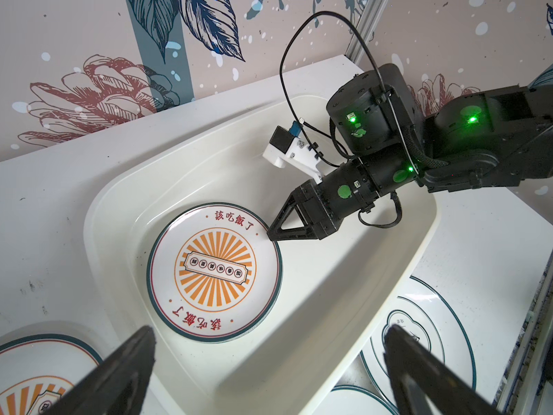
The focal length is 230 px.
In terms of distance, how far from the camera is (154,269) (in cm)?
30.2

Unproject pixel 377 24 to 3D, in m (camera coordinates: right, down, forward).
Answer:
(0.300, -0.513, 0.697)

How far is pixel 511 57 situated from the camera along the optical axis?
52.3cm

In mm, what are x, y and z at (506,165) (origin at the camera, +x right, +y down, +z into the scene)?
(193, -33, 202)

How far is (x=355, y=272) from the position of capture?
0.391 metres

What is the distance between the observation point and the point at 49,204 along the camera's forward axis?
339 mm

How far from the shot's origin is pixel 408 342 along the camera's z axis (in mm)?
84

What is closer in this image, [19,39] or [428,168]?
[428,168]

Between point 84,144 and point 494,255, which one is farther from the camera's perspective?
point 494,255

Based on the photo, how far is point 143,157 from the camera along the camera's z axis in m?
0.413

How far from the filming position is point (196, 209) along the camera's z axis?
0.357 meters

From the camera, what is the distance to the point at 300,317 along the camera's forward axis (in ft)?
1.109

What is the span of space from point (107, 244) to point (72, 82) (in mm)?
274

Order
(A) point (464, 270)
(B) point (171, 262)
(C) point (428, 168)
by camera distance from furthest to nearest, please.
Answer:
(A) point (464, 270) → (B) point (171, 262) → (C) point (428, 168)

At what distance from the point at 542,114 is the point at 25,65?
58.5 cm

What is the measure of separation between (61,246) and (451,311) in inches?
23.69

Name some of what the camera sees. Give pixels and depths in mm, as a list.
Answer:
- cream bin (352, 287): 375 mm

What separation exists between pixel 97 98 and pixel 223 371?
18.04 inches
